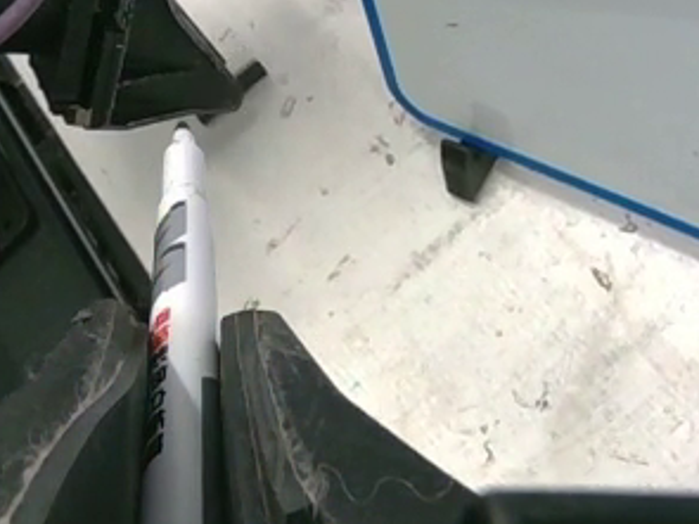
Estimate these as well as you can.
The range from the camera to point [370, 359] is 45.4 centimeters.
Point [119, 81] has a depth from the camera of 44.7 centimeters.
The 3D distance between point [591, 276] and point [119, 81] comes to 21.5 centimeters.
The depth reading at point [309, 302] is 47.4 centimeters.
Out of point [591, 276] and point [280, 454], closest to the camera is point [280, 454].
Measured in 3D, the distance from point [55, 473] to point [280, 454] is 1.9 centimeters.
